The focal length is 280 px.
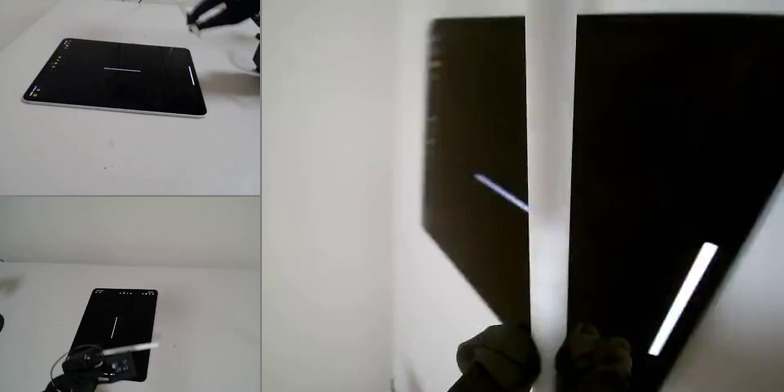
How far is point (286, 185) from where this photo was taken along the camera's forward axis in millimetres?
395

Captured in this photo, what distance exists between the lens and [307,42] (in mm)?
336

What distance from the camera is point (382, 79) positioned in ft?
1.269

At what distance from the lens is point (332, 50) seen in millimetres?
353

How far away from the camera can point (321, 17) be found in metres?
0.332

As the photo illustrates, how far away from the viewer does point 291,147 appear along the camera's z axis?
378 millimetres

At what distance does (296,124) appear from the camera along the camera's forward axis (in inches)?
14.53

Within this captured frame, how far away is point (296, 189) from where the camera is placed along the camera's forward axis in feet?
1.327

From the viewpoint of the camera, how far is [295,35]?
32.6 centimetres
